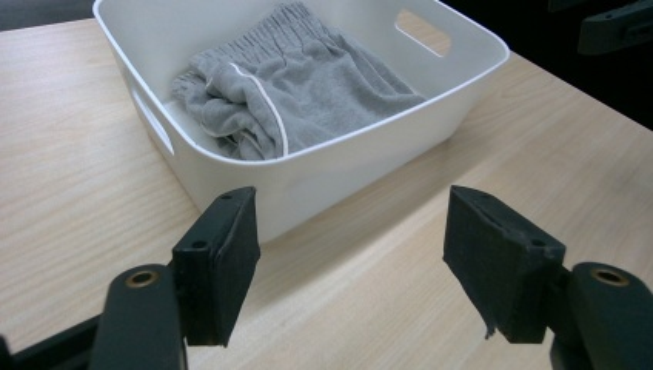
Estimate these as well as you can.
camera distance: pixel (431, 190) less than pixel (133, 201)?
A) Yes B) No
B)
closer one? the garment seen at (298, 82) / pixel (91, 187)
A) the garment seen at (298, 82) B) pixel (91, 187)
B)
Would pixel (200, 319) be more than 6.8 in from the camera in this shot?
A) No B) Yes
A)
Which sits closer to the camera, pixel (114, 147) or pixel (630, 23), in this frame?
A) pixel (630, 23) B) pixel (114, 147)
A)
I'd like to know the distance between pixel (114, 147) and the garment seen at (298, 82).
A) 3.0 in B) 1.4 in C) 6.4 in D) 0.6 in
C)
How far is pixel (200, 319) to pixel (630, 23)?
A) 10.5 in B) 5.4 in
A)
